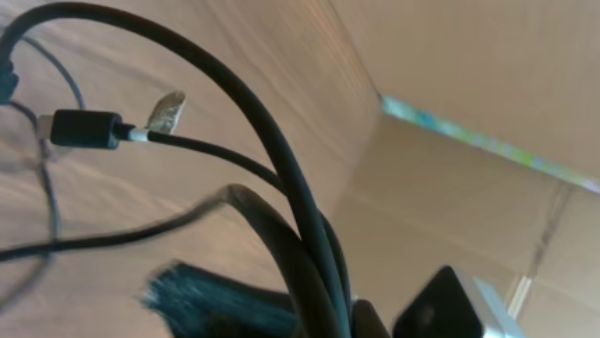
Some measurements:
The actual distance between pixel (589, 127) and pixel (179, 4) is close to 617 mm.
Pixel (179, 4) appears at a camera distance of 490 mm.
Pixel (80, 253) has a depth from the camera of 513 mm.
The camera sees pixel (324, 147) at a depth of 896 mm.
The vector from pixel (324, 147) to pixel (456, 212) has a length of 331 mm.
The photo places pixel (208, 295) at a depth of 176 mm.
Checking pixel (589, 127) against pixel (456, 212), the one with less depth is pixel (589, 127).
